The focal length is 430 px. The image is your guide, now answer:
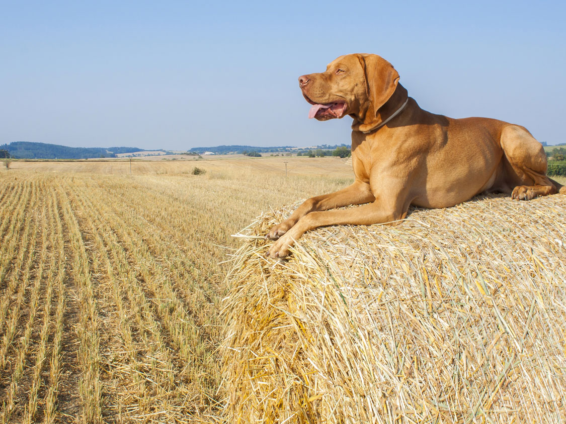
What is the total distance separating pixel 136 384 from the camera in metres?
4.11

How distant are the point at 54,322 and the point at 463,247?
488 centimetres

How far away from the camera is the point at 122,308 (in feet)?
19.0

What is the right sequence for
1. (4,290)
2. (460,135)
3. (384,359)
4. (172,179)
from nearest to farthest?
(384,359), (460,135), (4,290), (172,179)

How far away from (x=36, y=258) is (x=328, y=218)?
22.9 ft

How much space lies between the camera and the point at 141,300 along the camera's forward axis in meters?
6.05

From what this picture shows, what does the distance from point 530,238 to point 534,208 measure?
0.70 meters

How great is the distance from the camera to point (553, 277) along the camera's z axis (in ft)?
9.23

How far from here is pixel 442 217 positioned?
11.4ft

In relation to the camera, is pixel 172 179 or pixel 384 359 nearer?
pixel 384 359

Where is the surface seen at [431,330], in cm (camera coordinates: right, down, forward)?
(87, 69, 251)

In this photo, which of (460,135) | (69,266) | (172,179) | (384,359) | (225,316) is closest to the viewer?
(384,359)

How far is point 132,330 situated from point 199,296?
1117 mm

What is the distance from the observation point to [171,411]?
3756 mm

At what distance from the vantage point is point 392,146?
3.44m

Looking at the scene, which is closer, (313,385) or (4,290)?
(313,385)

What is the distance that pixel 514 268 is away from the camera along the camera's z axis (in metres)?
2.85

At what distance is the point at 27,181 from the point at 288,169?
22295 millimetres

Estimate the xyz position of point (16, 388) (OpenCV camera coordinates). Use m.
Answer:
(-2.39, 1.58, 3.95)

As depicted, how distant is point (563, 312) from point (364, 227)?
1392 mm

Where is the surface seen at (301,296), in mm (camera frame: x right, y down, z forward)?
(133, 597, 3074)

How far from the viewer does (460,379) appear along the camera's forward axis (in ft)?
7.88

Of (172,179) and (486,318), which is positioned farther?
(172,179)
